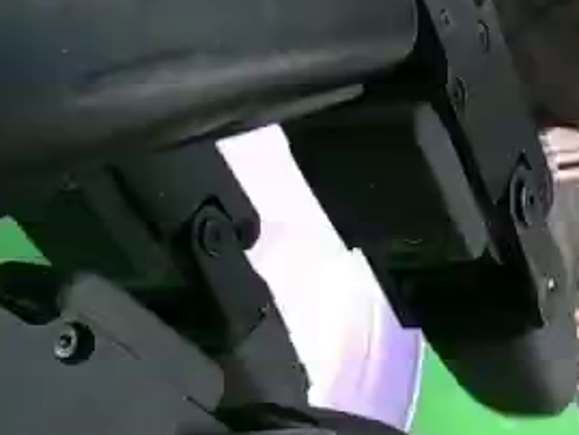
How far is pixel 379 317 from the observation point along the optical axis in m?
0.38

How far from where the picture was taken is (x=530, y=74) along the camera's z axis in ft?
3.47

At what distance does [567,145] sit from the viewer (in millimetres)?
1102

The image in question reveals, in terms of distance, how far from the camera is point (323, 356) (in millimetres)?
331
